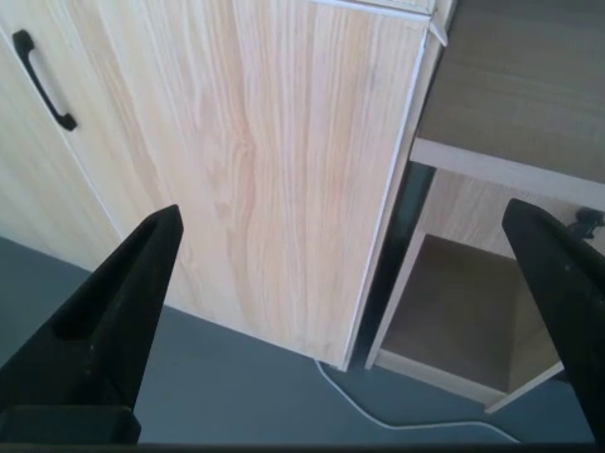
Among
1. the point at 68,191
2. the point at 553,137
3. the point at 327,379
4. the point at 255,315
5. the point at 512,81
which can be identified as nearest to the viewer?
the point at 553,137

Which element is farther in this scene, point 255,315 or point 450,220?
point 255,315

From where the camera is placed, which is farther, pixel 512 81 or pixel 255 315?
pixel 255 315

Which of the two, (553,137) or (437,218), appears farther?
(437,218)

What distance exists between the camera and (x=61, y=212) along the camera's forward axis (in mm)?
721

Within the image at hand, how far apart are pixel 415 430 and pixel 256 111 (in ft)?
2.423

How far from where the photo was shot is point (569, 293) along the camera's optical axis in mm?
97

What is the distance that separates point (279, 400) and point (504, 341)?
1.572 feet

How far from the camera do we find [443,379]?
0.825 m

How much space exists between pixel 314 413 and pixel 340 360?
14.5 centimetres

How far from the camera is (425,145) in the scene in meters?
0.362

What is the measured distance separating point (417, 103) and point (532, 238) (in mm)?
249

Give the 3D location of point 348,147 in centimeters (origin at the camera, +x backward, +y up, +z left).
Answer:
(-38.3, 7.2, -4.3)

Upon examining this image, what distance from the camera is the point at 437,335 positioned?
835mm

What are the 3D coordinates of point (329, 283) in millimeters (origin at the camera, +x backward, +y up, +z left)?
(-583, -82, -38)

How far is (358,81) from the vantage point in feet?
1.075

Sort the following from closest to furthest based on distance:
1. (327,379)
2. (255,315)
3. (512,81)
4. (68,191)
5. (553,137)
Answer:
(553,137), (512,81), (68,191), (255,315), (327,379)

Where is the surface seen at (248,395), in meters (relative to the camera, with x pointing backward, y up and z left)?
(-0.866, -0.361, 0.113)

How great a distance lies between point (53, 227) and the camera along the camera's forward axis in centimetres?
79.5

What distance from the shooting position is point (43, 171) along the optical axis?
2.057ft

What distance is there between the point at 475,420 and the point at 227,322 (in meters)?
0.551

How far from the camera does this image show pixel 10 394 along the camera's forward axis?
0.225ft

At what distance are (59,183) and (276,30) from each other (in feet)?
1.583
